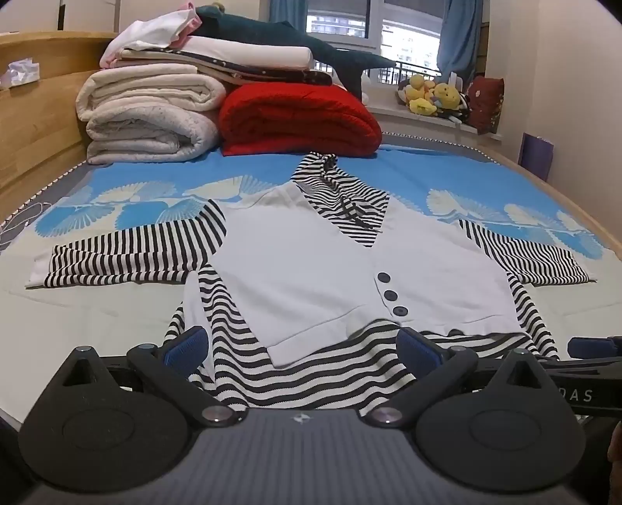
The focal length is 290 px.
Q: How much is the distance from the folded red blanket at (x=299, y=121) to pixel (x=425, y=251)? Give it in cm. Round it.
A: 67
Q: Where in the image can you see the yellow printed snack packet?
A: not in view
